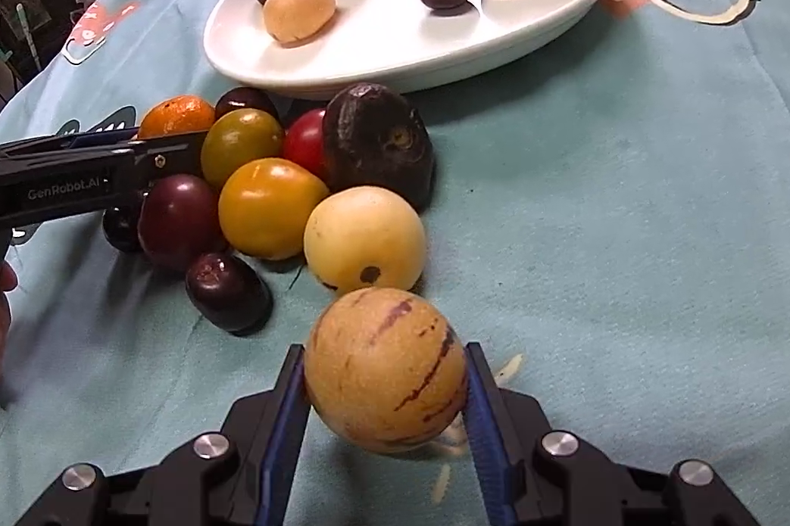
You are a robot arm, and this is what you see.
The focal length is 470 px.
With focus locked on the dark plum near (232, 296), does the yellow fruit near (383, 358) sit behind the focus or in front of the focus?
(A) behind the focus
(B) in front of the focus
B
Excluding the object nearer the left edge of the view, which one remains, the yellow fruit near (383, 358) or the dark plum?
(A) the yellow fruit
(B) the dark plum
A
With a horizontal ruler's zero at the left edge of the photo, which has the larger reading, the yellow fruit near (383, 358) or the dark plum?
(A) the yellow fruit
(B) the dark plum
A
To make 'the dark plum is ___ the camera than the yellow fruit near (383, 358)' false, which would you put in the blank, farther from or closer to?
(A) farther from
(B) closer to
B
